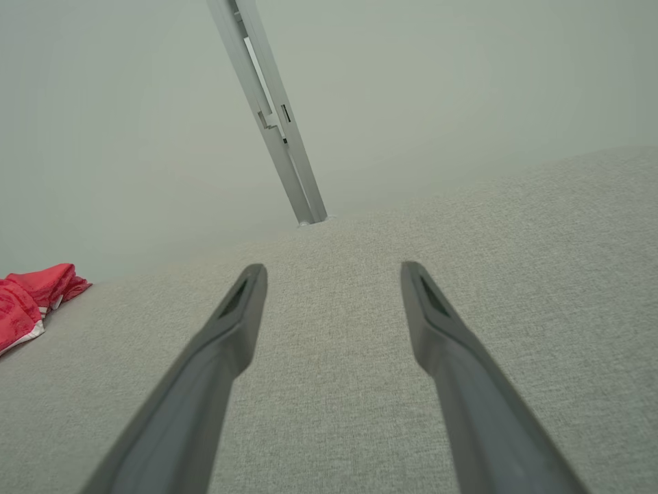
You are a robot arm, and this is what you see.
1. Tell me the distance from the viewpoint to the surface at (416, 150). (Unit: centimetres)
71.1
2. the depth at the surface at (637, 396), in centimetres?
17.7
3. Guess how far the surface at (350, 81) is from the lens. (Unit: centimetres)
65.1
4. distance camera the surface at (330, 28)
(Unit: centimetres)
60.9
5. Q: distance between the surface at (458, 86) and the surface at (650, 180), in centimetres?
39.8
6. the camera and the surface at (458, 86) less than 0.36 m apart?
no
